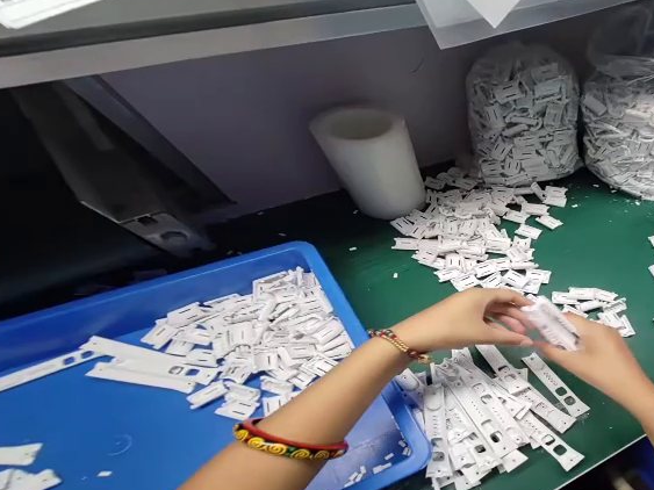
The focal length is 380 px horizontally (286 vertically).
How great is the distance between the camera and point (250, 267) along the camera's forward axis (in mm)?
595

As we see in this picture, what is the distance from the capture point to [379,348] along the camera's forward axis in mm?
273

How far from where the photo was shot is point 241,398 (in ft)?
1.609

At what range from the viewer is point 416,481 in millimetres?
349

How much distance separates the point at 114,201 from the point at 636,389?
0.561 metres

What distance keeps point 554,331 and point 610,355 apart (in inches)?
2.25

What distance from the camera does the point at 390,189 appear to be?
1.987 ft

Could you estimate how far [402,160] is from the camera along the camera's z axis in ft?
1.890

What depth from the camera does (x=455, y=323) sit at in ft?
0.919

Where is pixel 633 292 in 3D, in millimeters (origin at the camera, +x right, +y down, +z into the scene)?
(380, 67, 404)

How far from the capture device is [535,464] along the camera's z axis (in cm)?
30.4

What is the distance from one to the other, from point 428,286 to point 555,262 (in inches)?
7.33

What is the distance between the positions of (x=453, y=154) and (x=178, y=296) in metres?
0.499

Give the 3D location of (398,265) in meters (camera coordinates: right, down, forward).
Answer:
(0.089, 0.033, 0.579)

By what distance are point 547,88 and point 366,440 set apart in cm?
58.8

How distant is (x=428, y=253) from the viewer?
56.0cm

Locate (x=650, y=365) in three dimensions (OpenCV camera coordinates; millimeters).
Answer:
(352, 178, 327)

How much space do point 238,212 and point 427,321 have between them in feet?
1.665
